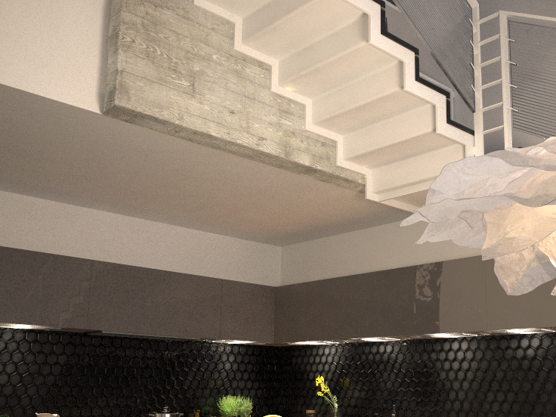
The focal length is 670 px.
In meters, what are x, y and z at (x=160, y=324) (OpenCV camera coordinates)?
(-0.94, 0.93, 5.36)

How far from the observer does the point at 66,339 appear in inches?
204

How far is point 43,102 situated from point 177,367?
2973mm

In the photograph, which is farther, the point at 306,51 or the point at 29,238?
the point at 29,238

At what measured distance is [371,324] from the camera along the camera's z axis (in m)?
5.24

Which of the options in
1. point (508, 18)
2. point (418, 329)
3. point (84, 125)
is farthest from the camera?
point (508, 18)

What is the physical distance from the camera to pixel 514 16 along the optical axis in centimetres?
408

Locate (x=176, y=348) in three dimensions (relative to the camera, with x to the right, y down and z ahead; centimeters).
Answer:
(-89, 122, 580)

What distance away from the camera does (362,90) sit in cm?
410

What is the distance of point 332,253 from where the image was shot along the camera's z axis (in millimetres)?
6246

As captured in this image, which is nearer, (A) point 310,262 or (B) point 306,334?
(B) point 306,334

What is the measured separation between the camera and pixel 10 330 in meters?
4.94

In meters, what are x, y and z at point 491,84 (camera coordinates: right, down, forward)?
(1.31, -0.75, 4.12)

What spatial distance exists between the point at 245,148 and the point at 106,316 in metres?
1.90

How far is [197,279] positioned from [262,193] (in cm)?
113

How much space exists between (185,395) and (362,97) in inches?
124

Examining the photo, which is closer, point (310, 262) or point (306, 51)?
point (306, 51)

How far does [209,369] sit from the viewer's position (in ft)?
19.6

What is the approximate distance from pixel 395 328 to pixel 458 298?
61 cm

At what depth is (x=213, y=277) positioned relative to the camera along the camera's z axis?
5.79 metres

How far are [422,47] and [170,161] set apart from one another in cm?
270

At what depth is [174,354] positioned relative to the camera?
227 inches

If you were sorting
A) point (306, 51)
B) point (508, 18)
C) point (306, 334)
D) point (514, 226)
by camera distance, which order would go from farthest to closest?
point (306, 334) → point (508, 18) → point (306, 51) → point (514, 226)
